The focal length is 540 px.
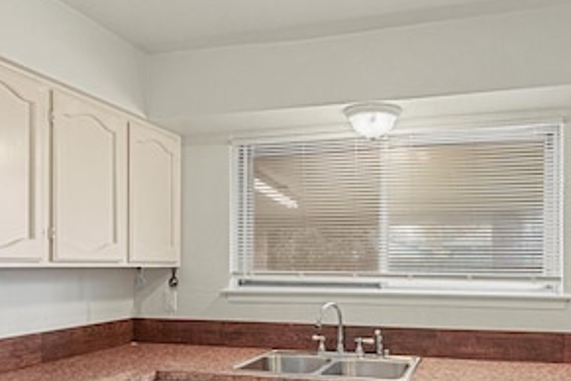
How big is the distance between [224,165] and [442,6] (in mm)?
1454

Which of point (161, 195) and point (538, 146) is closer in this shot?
point (538, 146)

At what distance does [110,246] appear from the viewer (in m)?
2.66

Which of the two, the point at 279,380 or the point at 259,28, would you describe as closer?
the point at 279,380

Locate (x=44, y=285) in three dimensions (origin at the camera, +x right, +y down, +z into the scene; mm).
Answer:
(-1115, 464, 2677)

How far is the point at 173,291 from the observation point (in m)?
3.19

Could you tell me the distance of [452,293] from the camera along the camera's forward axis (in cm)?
261

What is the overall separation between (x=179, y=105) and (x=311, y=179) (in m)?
0.78

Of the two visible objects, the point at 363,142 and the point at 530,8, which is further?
the point at 363,142

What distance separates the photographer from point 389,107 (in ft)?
8.33

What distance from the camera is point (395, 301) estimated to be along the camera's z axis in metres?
2.71

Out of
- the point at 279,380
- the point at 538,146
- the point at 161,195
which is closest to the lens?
the point at 279,380

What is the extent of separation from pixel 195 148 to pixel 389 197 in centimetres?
117

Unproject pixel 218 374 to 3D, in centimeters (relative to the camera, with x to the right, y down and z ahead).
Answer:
(-28, 79, 229)

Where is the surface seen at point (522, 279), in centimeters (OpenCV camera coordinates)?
(118, 44, 253)

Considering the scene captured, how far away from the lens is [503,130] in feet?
8.75

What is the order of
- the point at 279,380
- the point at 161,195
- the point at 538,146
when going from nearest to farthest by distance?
1. the point at 279,380
2. the point at 538,146
3. the point at 161,195

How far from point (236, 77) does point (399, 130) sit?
0.87m

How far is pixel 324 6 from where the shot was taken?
2.45 m

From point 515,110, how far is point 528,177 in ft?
1.09

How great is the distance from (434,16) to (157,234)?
1761 mm

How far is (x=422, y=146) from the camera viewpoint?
2822mm

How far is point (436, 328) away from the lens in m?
2.60
